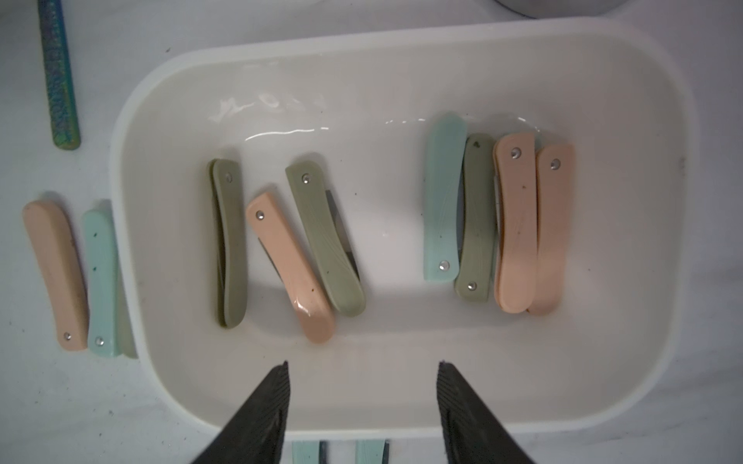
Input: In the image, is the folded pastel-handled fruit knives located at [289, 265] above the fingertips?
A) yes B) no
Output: A)
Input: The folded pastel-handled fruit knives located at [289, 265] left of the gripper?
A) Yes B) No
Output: A)
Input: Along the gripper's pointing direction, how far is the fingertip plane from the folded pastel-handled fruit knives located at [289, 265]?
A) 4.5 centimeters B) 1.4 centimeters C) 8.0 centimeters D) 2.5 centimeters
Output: C)
